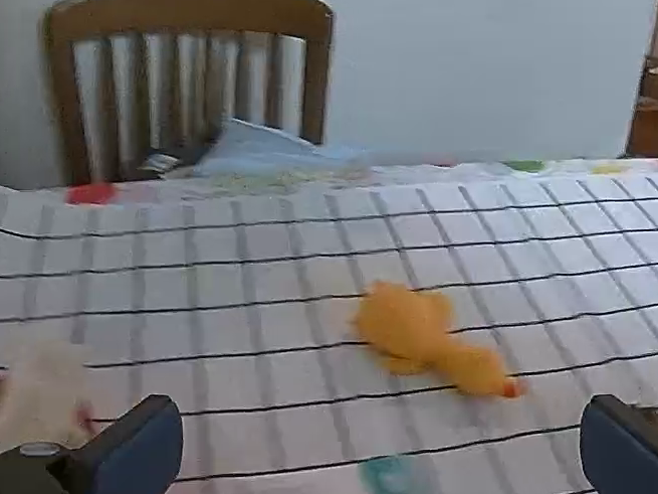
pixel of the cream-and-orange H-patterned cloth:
Cream-and-orange H-patterned cloth not found
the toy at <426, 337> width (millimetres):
46
